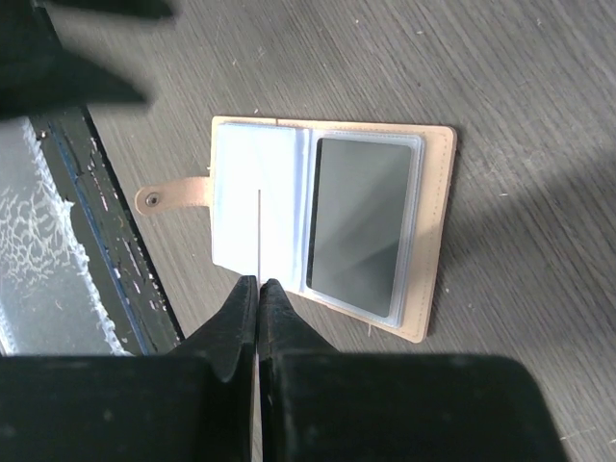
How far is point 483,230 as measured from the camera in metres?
0.191

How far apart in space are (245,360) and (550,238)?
14.9 cm

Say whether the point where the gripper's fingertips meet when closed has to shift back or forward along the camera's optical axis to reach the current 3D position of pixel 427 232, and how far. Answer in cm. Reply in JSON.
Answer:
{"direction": "forward", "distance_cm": 4.9}

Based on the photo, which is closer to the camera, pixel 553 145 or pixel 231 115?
pixel 553 145

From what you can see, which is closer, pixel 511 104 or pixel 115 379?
pixel 115 379

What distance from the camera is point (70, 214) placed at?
0.421 meters

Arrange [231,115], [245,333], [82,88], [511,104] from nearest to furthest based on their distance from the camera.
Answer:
[245,333], [82,88], [511,104], [231,115]

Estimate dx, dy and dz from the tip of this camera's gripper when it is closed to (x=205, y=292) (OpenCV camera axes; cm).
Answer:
(-6.1, 2.7, 16.8)

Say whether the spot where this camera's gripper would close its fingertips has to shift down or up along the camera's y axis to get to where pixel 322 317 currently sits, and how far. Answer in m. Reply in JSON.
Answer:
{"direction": "down", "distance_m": 0.032}

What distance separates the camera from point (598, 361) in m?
0.175

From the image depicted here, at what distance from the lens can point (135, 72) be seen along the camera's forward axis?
1.038 feet

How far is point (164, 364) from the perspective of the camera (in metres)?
0.033

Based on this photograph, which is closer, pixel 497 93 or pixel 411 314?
pixel 497 93

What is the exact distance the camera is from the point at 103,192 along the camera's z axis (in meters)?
0.381

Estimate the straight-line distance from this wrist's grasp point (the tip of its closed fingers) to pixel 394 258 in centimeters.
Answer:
8.5

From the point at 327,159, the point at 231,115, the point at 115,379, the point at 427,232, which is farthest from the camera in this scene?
the point at 231,115

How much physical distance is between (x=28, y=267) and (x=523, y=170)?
0.594m

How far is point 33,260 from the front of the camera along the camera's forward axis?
0.515 metres

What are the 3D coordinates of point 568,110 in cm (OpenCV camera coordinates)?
(9.7, -4.5, 16.6)

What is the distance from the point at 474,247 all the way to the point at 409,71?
8.5 centimetres

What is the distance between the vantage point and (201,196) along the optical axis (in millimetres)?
291

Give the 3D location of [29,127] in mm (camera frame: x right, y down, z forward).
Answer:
(-319, -119, 445)

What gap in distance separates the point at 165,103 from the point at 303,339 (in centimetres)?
26.6

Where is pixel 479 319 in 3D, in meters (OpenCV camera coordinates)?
(0.078, 0.041, 0.199)

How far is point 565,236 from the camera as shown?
0.174 m

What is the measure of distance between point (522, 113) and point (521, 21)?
0.034m
